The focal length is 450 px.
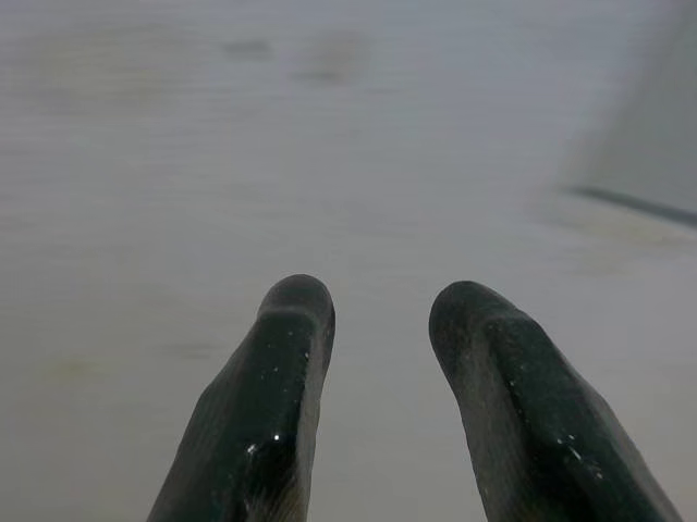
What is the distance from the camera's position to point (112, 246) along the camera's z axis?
0.213 meters

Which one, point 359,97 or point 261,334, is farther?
point 359,97

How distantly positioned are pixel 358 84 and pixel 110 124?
0.107 metres

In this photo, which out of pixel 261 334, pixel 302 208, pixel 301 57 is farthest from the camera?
pixel 302 208

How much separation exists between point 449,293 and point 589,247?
0.619 feet

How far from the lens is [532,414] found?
2.32 inches

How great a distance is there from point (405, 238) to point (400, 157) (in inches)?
1.71

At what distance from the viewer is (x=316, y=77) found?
0.619 feet

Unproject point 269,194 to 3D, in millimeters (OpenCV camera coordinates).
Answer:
(-40, -31, 210)

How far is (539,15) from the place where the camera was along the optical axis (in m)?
0.186

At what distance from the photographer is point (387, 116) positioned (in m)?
0.200

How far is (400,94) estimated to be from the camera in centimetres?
19.6

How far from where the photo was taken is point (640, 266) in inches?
10.28

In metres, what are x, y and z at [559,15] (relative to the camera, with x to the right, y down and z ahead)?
(0.087, -0.104, 0.187)

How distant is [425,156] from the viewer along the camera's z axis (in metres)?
0.211

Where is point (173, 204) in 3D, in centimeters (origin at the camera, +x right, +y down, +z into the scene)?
(-8.4, -2.6, 20.7)

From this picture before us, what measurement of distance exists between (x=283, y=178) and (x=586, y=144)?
0.148m

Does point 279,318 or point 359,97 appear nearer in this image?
point 279,318

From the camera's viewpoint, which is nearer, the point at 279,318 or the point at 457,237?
the point at 279,318

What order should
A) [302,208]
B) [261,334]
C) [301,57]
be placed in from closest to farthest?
1. [261,334]
2. [301,57]
3. [302,208]

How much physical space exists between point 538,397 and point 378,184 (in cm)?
16.6

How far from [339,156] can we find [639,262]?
189 millimetres

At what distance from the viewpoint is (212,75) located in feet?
0.600
